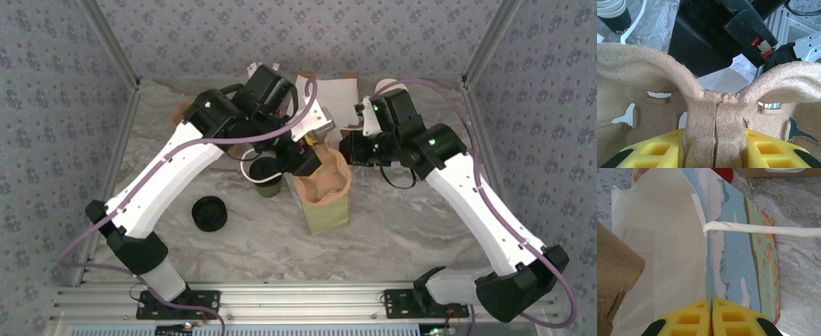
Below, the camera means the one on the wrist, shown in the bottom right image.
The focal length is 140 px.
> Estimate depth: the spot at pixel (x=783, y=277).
30.5 centimeters
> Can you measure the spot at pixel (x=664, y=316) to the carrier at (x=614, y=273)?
3.5 centimeters
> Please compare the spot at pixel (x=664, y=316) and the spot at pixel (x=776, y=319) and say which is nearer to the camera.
The spot at pixel (x=664, y=316)
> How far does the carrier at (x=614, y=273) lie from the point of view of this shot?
7.1 centimeters
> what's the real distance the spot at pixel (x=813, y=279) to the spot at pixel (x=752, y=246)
20.0 centimeters
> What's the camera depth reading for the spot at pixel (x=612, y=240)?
7.2 centimeters
